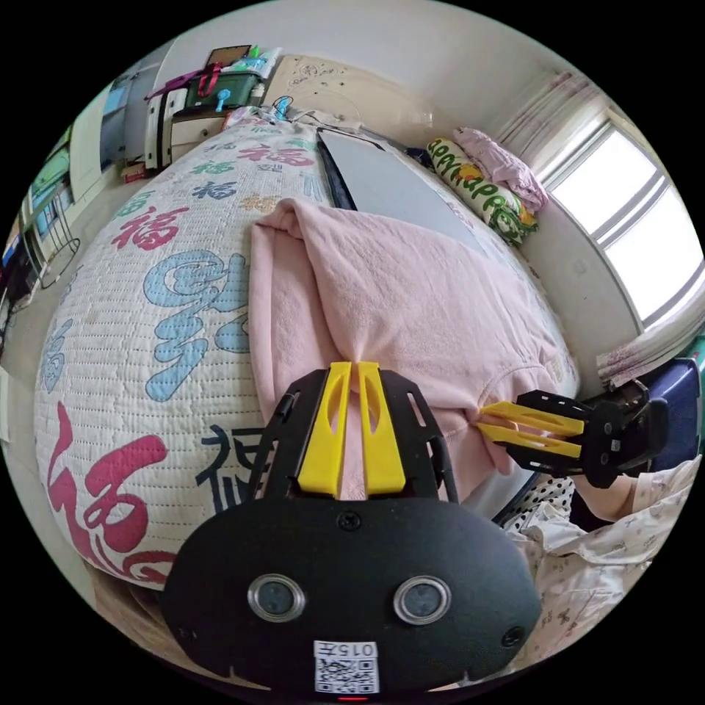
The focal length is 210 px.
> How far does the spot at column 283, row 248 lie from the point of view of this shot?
248 millimeters
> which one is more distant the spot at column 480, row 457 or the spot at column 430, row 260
The spot at column 430, row 260
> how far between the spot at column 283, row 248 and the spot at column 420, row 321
209 millimeters
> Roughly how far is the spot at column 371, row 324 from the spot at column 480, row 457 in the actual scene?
233 millimeters
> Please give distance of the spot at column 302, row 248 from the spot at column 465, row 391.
292 millimeters
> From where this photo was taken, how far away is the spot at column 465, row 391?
248 millimeters
